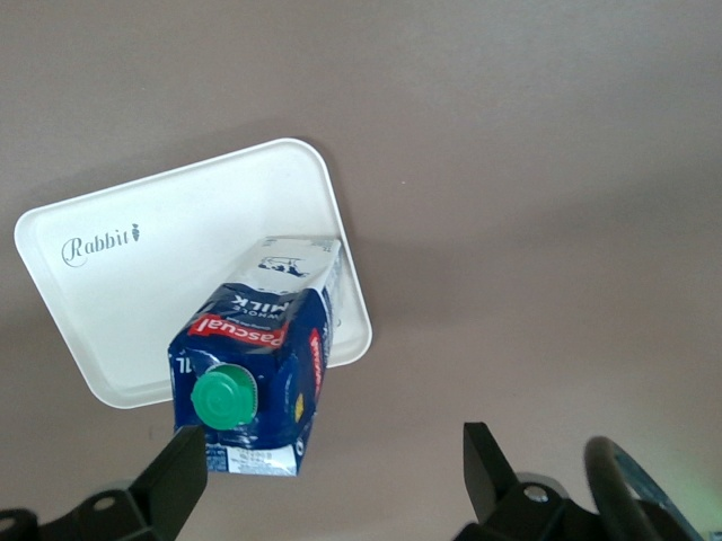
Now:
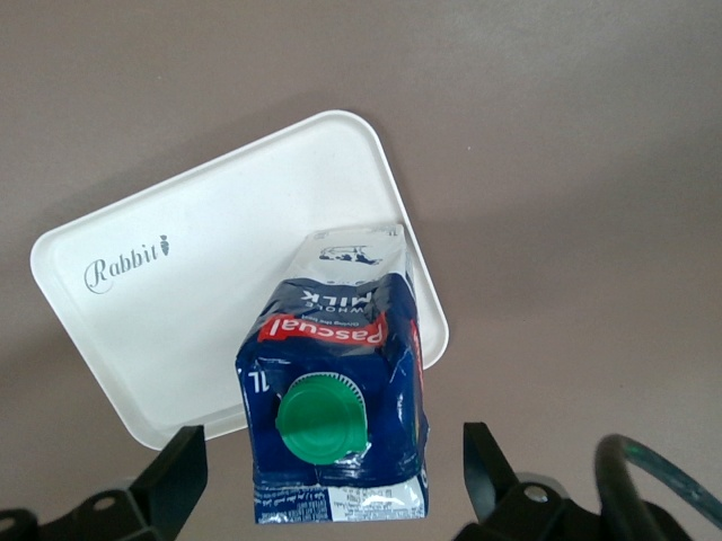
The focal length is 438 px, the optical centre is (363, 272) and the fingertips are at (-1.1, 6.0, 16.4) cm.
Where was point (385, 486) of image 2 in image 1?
[266, 450]
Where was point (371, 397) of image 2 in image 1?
[262, 385]
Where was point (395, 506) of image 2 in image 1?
[274, 465]
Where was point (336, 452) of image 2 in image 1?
[231, 422]
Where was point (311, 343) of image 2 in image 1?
[227, 340]
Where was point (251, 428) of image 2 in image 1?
[174, 399]
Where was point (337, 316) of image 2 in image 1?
[256, 319]
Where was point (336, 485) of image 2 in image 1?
[231, 445]
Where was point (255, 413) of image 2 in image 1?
[179, 387]
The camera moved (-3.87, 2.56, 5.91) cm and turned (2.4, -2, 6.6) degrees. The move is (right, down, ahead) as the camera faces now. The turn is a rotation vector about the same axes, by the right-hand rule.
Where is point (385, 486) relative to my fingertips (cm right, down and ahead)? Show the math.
Match in image 1: (266, 450)
Lens distortion: small
With the camera's turn undone = (266, 450) rotated by (-2.4, 2, -6.6) degrees = (303, 480)
Shift in x = 303 - 385 = -82 px
Pixels from centre = 303 - 363 = -60 px
Depth = (focal length * move right - pixels from centre * move ahead) / shift = (438 * (-3.87) - (-60) * 5.91) / (-82) = (-1695.06 - (-354.6)) / (-82) = -1340.46 / (-82) = 16.3 cm
Right of the camera = (x - centre x) * depth / focal length = (385 - 363) * 16.3 / 438 = 0.8 cm
Down from the camera = (y - centre y) * depth / focal length = (486 - 272) * 16.3 / 438 = 8.0 cm
From the fingertips = (right, down, depth) - fingertips = (0.8, 8.0, 16.3) - (-1.1, 6.0, 16.4) = (1.9, 2.0, -0.1) cm
Between the fingers? no
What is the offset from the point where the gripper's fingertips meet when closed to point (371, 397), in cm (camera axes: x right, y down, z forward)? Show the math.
Match in image 1: (262, 385)
Lens distortion: small
With the camera's turn undone = (262, 385) rotated by (-2.4, 2, -6.6) degrees = (292, 414)
Shift in x = 292 - 371 = -79 px
Pixels from centre = 292 - 363 = -71 px
Depth = (focal length * move right - pixels from centre * move ahead) / shift = (438 * (-3.87) - (-71) * 5.91) / (-79) = (-1695.06 - (-419.61)) / (-79) = -1275.45 / (-79) = 16.1 cm
Right of the camera = (x - centre x) * depth / focal length = (371 - 363) * 16.1 / 438 = 0.3 cm
Down from the camera = (y - centre y) * depth / focal length = (397 - 272) * 16.1 / 438 = 4.6 cm
From the fingertips = (right, down, depth) - fingertips = (0.3, 4.6, 16.1) - (-1.1, 6.0, 16.4) = (1.4, -1.4, -0.3) cm
Between the fingers? maybe
